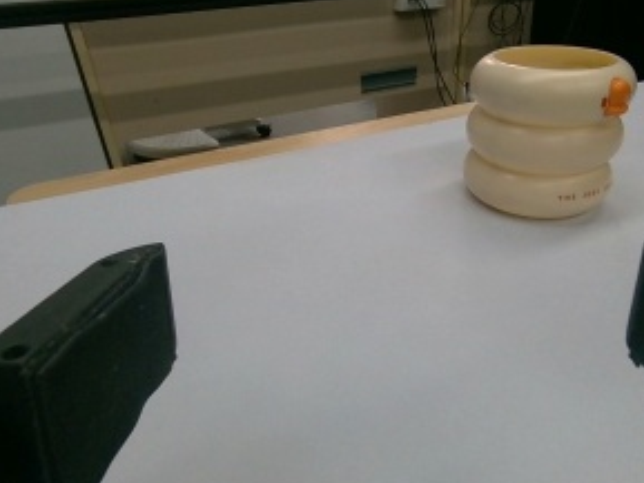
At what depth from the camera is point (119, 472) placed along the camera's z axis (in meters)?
0.188

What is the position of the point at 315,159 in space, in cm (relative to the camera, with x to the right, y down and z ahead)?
(-0.6, -7.4, 43.7)

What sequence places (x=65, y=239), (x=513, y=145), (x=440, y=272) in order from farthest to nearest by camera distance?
(x=65, y=239) → (x=513, y=145) → (x=440, y=272)

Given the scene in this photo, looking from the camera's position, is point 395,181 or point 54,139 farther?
point 54,139

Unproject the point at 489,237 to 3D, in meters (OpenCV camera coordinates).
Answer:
(0.109, -0.003, 0.308)

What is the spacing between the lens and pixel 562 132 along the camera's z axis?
0.288 metres

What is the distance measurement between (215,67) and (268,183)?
1.108 meters

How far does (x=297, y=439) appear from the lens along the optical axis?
0.194 m

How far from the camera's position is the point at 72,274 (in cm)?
30.5

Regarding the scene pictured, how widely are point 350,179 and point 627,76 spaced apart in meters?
0.204

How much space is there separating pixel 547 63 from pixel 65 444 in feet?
1.217

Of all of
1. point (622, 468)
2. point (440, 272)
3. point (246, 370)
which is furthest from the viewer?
point (440, 272)

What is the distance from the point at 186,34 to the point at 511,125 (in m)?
1.214

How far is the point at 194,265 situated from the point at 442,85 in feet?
5.201

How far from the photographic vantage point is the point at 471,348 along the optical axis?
228 mm

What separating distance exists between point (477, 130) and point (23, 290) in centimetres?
30.1

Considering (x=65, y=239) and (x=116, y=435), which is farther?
(x=65, y=239)

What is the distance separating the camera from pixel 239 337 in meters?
0.247

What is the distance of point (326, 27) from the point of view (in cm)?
143.9

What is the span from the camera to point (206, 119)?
1.450 meters

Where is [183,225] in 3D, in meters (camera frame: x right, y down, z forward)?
(-0.098, -0.011, 0.349)

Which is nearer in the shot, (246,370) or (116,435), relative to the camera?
(116,435)

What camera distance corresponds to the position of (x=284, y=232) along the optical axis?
332 mm
